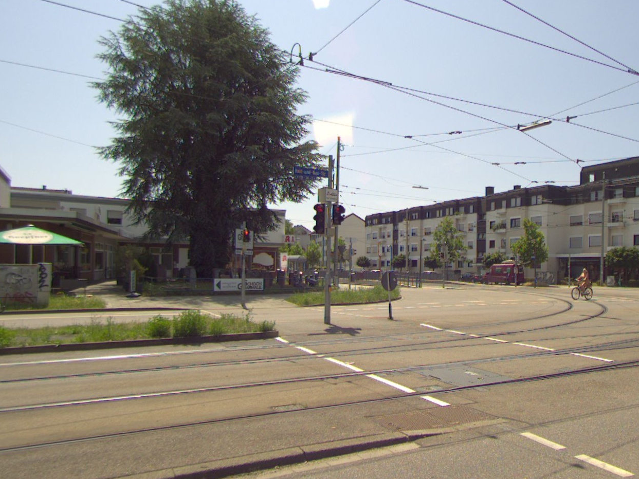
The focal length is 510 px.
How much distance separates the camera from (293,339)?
10.6 m

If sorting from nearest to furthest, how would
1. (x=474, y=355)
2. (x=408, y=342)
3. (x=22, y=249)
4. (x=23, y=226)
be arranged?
(x=474, y=355), (x=408, y=342), (x=23, y=226), (x=22, y=249)

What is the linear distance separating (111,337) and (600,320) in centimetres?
1332

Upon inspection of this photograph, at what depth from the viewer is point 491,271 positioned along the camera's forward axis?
60.7 meters

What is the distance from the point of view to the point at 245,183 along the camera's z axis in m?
32.4

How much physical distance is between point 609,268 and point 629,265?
273cm

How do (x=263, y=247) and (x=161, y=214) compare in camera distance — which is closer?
(x=161, y=214)

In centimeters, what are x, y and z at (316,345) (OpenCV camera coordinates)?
(-4, 199, 985)

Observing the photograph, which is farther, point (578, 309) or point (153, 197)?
point (153, 197)

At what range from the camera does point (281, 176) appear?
3386cm

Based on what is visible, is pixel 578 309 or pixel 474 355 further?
pixel 578 309

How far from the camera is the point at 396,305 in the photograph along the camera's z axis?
2079 cm

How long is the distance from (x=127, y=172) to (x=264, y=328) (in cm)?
2838

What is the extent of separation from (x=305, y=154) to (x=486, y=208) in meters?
46.8

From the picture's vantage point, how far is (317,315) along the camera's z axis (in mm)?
15435

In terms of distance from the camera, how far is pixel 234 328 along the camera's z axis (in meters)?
11.3

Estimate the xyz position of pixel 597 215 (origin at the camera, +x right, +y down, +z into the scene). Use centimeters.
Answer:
(3468, -294, 5999)

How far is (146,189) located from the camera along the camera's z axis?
3435 centimetres

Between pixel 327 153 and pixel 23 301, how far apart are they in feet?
80.1

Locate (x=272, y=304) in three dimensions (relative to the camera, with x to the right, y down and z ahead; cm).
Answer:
(-196, 266, 2188)

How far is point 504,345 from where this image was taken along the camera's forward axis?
9.87 metres

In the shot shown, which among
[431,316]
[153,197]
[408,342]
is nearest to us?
[408,342]

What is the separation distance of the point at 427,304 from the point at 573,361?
532 inches
